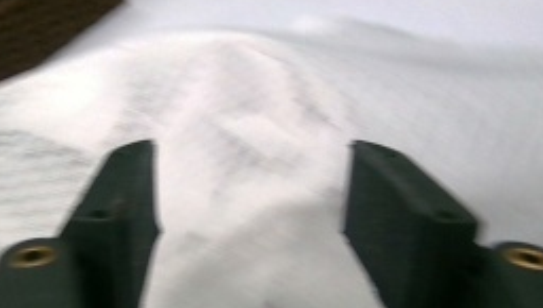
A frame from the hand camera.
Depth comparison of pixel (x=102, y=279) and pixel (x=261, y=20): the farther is pixel (x=261, y=20).
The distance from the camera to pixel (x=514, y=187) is 24.4 cm.
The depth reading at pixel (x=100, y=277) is 7.2 cm.
